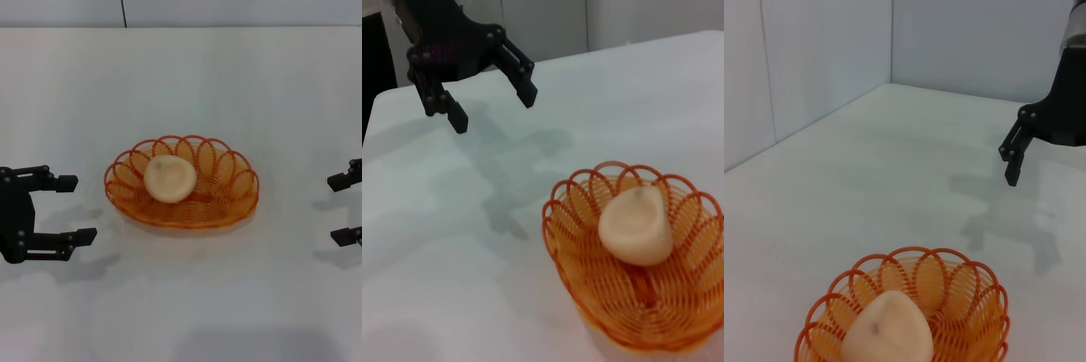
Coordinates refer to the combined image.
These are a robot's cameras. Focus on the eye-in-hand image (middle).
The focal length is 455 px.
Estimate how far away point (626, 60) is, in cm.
77.1
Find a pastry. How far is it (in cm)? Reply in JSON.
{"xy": [636, 226], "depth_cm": 35.2}
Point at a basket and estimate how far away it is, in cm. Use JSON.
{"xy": [619, 317], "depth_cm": 33.0}
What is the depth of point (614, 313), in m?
0.333
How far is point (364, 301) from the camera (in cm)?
40.0
